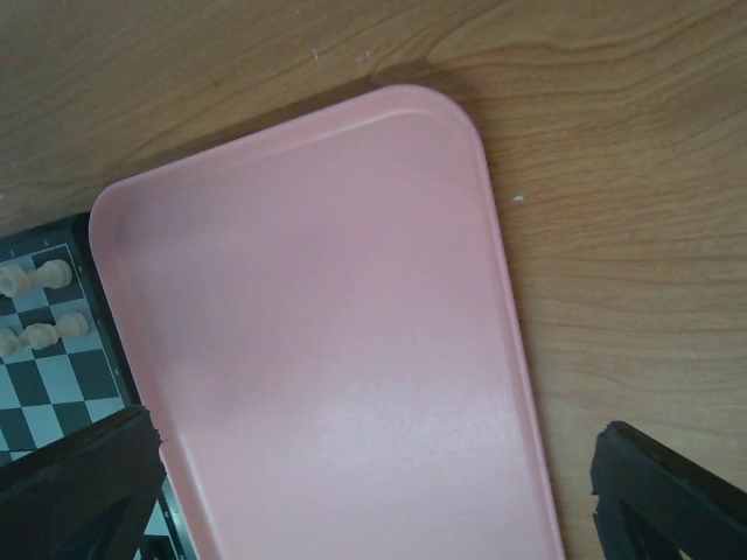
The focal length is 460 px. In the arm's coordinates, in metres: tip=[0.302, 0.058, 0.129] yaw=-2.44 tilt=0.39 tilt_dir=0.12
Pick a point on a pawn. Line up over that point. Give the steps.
Pawn: at (55, 273)
Where the gripper would land: (468, 296)
Gap right in the picture ≈ -0.230 m
Gap up in the picture ≈ -0.002 m
Picture right, in the arm's axes = (cos(yaw), sin(yaw)) = (cos(-2.44), sin(-2.44)) = (-0.764, -0.645)
Picture up, in the arm's axes = (-sin(yaw), cos(yaw)) = (0.645, -0.764)
Move = gap right × picture right + gap up × picture up = -0.230 × (-0.764, -0.645) + (-0.002) × (0.645, -0.764) = (0.174, 0.150) m
Goal = tip + move = (0.302, 0.058) + (0.174, 0.150) = (0.476, 0.208) m
Distance to move = √(0.174² + 0.150²) = 0.230 m
Lined up before moving (within 0.02 m)? 0.230 ≥ 0.02, so no
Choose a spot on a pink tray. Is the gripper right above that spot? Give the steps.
Pink tray: at (305, 277)
Where the gripper would land: (468, 296)
Gap right in the picture ≈ -0.080 m
Gap up in the picture ≈ 0.002 m
Picture right, in the arm's axes = (cos(yaw), sin(yaw)) = (cos(-2.44), sin(-2.44)) = (-0.764, -0.645)
Picture up, in the arm's axes = (-sin(yaw), cos(yaw)) = (0.645, -0.764)
Move = gap right × picture right + gap up × picture up = -0.080 × (-0.764, -0.645) + 0.002 × (0.645, -0.764) = (0.062, 0.050) m
Goal = tip + move = (0.302, 0.058) + (0.062, 0.050) = (0.364, 0.108) m
Distance to move = √(0.062² + 0.050²) = 0.080 m
Lined up (within 0.02 m)? 0.080 ≥ 0.02, so no
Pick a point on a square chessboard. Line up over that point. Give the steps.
Square chessboard: at (61, 387)
Where the gripper would land: (468, 296)
Gap right in the picture ≈ -0.252 m
Gap up in the picture ≈ -0.081 m
Picture right, in the arm's axes = (cos(yaw), sin(yaw)) = (cos(-2.44), sin(-2.44)) = (-0.764, -0.645)
Picture up, in the arm's axes = (-sin(yaw), cos(yaw)) = (0.645, -0.764)
Move = gap right × picture right + gap up × picture up = -0.252 × (-0.764, -0.645) + (-0.081) × (0.645, -0.764) = (0.140, 0.224) m
Goal = tip + move = (0.302, 0.058) + (0.140, 0.224) = (0.442, 0.282) m
Distance to move = √(0.140² + 0.224²) = 0.264 m
Lined up before moving (within 0.02 m)? 0.264 ≥ 0.02, so no
